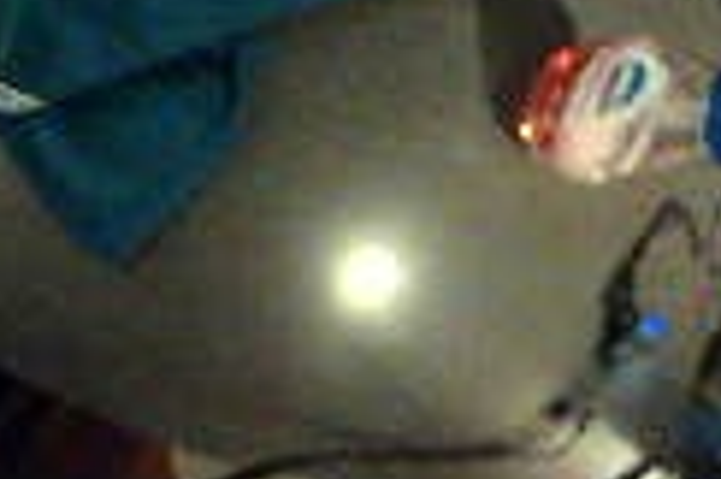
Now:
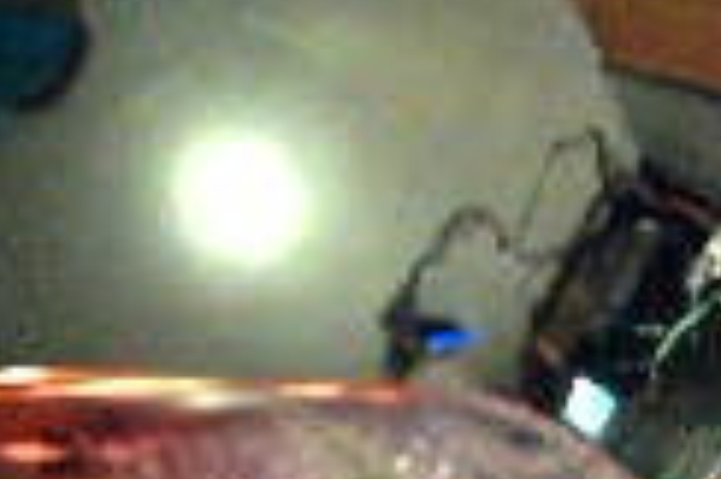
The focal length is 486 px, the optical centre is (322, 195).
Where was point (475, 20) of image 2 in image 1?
[696, 55]
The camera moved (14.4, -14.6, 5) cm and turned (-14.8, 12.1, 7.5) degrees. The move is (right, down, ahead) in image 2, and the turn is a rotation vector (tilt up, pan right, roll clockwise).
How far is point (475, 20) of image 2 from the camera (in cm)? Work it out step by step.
In image 1: (696, 55)
Lens distortion: too large to triangulate
Depth by eye ≈ 32.6 cm
